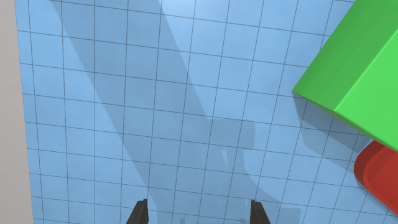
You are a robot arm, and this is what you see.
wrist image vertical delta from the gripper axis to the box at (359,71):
5 cm up
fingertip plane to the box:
5 cm
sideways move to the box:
9 cm to the right
